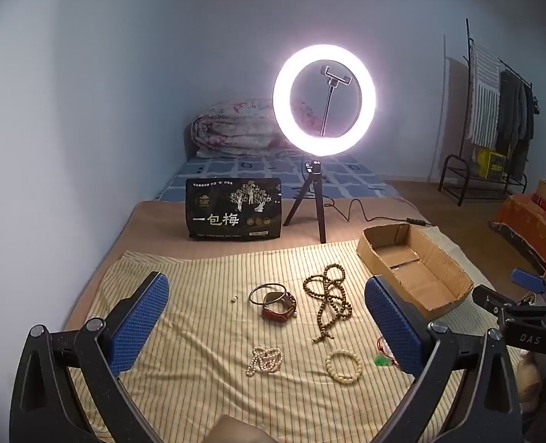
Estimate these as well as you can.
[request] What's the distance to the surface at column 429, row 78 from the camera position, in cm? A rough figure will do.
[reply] Maybe 148 cm.
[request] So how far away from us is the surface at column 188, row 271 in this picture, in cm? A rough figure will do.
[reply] The surface at column 188, row 271 sits about 47 cm away.
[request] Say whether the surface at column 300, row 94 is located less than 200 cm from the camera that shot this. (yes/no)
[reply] yes
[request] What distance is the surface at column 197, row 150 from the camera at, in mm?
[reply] 1294 mm from the camera.
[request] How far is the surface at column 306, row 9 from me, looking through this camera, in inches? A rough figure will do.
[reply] Roughly 47 in.
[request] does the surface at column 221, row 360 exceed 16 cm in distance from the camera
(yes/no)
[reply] yes
